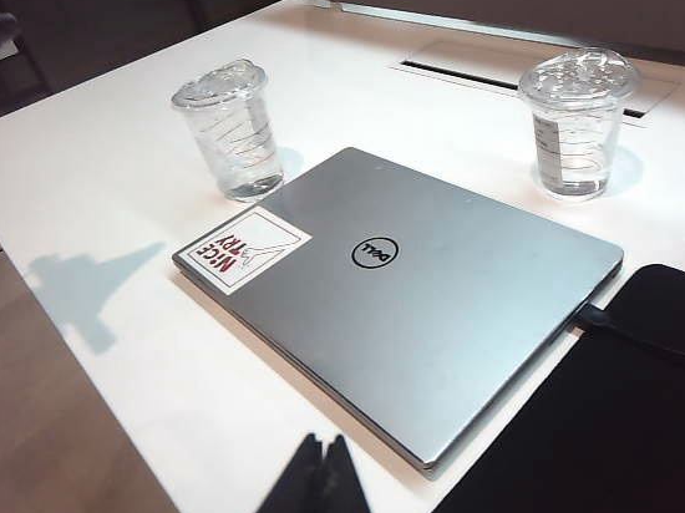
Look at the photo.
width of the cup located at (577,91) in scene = 7.9 cm
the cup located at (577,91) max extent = 12.6 cm
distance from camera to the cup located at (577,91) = 45.6 cm
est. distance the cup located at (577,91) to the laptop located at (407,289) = 20.9 cm
